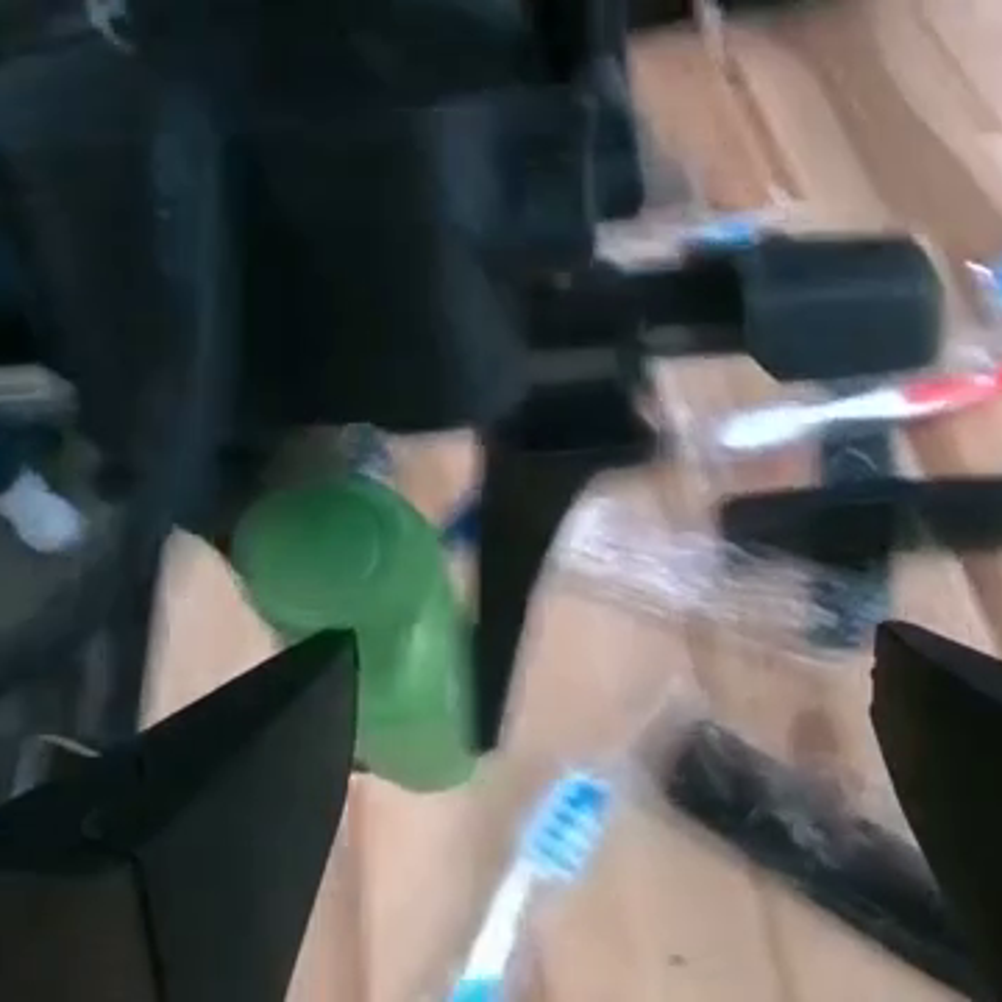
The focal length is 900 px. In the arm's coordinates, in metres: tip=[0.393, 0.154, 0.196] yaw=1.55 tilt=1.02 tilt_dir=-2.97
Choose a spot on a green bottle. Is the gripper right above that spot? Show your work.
Green bottle: pixel (338, 558)
Where the gripper would land: (775, 949)
Error right in the image ≈ -0.038 m
Error up in the image ≈ 0.016 m
Image right, in the arm's axes = (cos(yaw), sin(yaw)) = (cos(1.55), sin(1.55)) = (0.021, 1.000)
Image up, in the arm's axes = (-sin(yaw), cos(yaw)) = (-1.000, 0.021)
Move = error right × image right + error up × image up = -0.038 × (0.021, 1.000) + 0.016 × (-1.000, 0.021) = (-0.017, -0.038) m
New position = tip + move = (0.393, 0.154) + (-0.017, -0.038) = (0.376, 0.116) m
Length of the move = √((-0.017)² + (-0.038)²) = 0.042 m
Lined up (within 0.02 m)? 0.042 ≥ 0.02, so no
